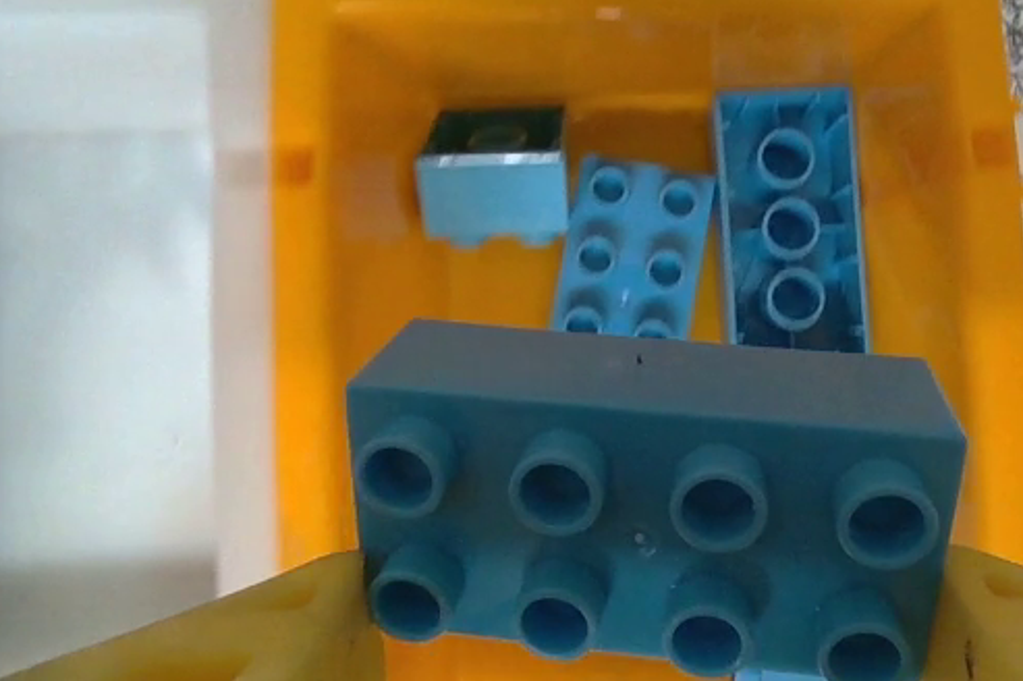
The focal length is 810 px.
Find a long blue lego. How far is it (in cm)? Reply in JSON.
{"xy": [719, 509], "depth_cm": 8.1}
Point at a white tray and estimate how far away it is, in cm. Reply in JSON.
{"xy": [119, 353], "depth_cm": 20.7}
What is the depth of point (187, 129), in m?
0.21
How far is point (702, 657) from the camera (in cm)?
8.6
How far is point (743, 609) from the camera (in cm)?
8.3
